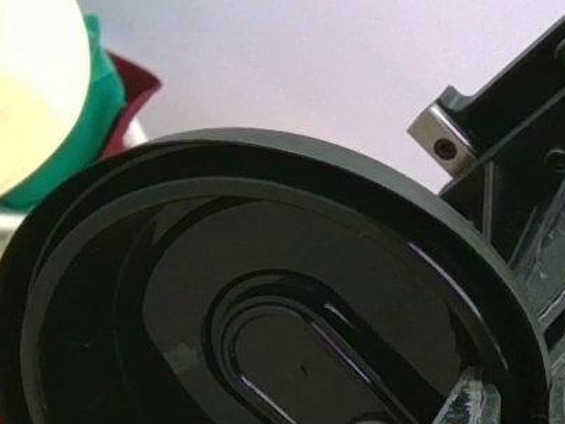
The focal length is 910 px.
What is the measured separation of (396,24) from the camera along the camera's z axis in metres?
0.862

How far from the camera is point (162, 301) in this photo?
16.7 centimetres

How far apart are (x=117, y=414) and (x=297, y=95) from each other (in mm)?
760

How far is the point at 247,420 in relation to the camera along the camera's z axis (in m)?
0.172

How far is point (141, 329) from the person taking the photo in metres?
0.171

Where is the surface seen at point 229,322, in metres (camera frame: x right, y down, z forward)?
(-0.008, 0.019, 0.163)

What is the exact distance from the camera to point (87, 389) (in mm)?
172

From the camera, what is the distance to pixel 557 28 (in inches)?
7.90

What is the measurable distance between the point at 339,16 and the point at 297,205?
2.462ft

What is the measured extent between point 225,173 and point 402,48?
75.5 centimetres

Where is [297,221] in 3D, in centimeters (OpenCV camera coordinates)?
(0.3, 0.1, 15.0)

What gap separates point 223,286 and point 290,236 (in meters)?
0.017

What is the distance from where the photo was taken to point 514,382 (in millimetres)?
143

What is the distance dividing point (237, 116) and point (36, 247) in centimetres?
79.2

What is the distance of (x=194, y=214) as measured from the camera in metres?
0.155

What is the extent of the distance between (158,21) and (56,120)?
22.8cm

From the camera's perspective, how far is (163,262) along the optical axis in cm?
16.3

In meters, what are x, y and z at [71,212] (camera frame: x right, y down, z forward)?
(-0.031, 0.000, 0.151)
